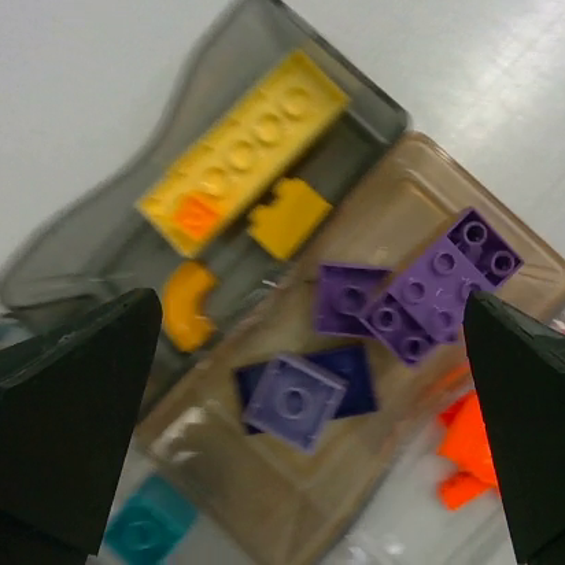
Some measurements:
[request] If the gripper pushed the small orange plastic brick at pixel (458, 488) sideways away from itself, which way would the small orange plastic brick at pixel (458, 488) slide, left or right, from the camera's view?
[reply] right
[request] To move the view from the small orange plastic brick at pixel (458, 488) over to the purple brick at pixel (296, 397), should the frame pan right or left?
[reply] left
